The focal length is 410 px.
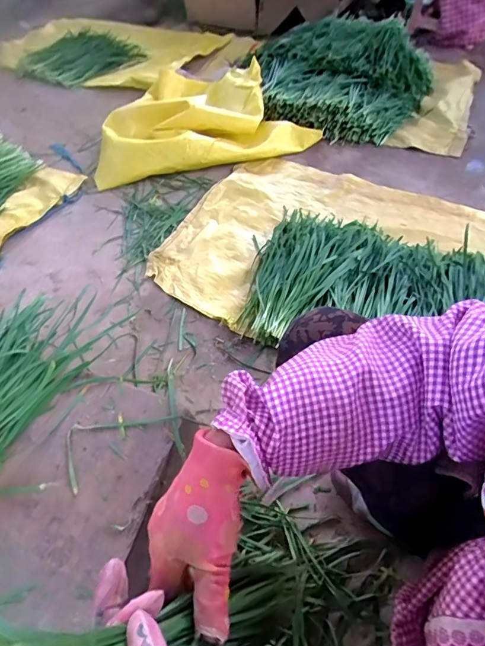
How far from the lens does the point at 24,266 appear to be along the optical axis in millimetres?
1040

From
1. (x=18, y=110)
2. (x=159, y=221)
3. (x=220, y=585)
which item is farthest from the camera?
(x=18, y=110)

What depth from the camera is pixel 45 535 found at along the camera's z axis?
0.48 metres

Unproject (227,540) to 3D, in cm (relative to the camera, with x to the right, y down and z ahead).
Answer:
(-1.1, 15.9, 29.9)

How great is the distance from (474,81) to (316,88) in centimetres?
60.0

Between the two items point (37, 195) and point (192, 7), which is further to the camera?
point (192, 7)

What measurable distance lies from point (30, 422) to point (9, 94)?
1.53 metres

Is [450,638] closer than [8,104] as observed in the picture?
Yes

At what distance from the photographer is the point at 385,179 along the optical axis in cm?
114.2

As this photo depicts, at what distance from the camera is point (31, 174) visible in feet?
4.06

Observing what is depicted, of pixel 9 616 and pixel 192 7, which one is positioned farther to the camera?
pixel 192 7

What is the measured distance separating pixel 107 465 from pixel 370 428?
1.126ft

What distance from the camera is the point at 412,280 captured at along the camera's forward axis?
0.83 meters

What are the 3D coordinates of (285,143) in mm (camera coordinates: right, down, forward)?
(126, -526, 1201)

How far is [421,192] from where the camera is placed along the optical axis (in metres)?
1.12

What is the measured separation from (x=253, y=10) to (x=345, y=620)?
1868mm

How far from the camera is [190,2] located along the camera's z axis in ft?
5.65

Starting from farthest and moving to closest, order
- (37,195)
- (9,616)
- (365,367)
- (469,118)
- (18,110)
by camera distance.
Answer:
(18,110), (469,118), (37,195), (9,616), (365,367)

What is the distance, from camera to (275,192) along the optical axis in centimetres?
112.3

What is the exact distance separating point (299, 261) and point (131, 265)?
42.5cm

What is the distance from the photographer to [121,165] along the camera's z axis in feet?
3.81

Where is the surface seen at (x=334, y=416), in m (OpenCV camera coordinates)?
(0.075, 0.076, 0.332)

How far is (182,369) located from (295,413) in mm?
533
